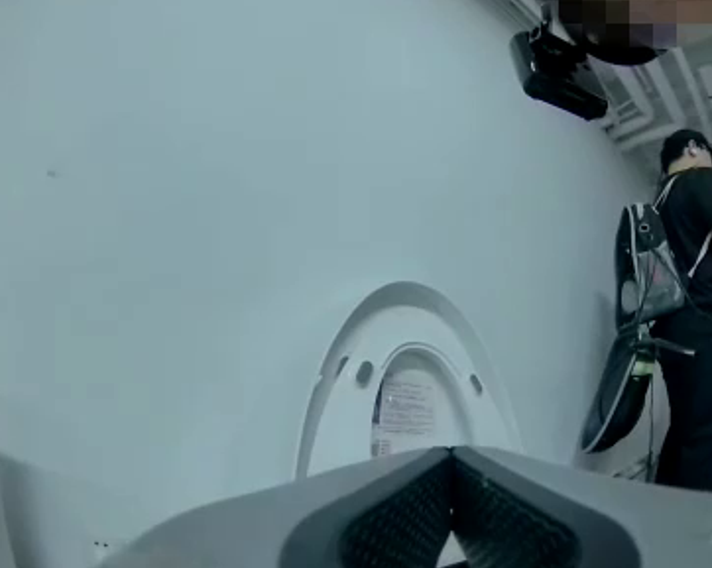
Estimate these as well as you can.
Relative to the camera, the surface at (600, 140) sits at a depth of 135 cm.
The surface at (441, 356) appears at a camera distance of 51 cm.
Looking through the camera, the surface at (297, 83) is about 61 cm away.
